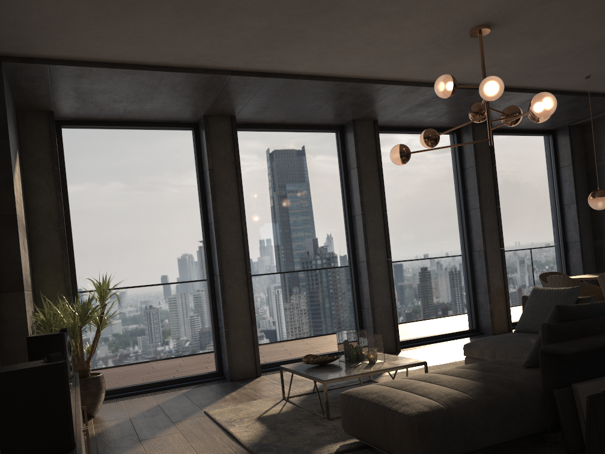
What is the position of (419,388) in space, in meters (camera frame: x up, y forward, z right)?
(-0.94, 3.04, 0.69)

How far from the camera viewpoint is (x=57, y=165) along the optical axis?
543 centimetres

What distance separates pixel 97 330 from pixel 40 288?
0.88m

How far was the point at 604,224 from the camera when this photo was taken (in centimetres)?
823

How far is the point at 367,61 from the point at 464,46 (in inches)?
35.0

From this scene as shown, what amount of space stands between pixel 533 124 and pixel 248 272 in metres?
5.01

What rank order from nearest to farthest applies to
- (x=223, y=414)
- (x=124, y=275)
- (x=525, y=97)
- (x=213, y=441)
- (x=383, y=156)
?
(x=213, y=441) → (x=223, y=414) → (x=124, y=275) → (x=525, y=97) → (x=383, y=156)

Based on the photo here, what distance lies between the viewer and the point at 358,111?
6.56 metres

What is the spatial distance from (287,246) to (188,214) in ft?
4.19

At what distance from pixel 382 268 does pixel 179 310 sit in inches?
102

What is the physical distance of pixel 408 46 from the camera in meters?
4.92

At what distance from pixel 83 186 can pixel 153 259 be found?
107cm

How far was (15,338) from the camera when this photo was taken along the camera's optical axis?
4055 mm

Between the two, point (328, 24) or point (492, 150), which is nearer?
point (328, 24)

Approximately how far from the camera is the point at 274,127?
672 centimetres

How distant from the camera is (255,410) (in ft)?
14.2

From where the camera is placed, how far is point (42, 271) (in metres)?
5.27

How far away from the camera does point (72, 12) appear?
12.4 feet

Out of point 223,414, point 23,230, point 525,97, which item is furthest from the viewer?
point 525,97

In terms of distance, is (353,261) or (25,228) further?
(353,261)

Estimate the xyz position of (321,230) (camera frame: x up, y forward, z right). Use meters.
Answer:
(-0.05, 6.84, 0.25)

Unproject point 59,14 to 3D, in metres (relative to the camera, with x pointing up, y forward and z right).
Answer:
(1.45, 3.78, -1.67)

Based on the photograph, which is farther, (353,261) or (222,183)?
(353,261)
